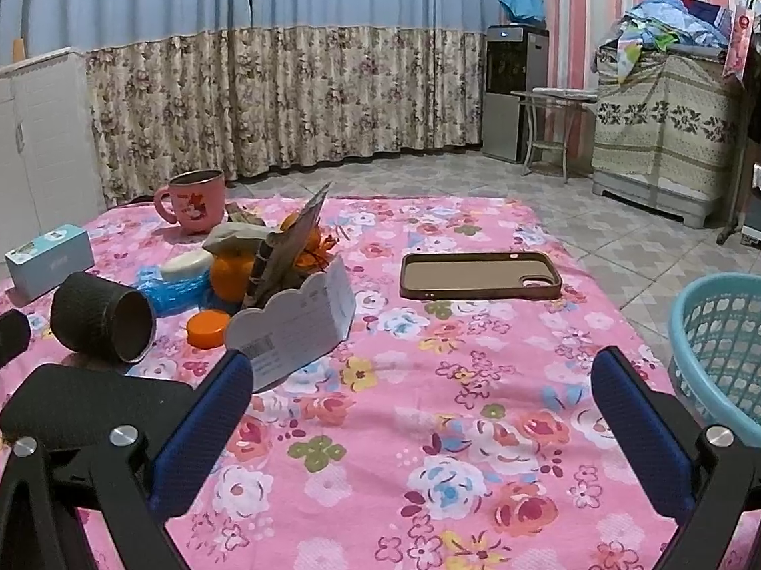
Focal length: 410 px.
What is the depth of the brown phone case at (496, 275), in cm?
40.0
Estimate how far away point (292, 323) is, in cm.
25.4
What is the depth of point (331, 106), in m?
2.582
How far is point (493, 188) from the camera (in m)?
2.317
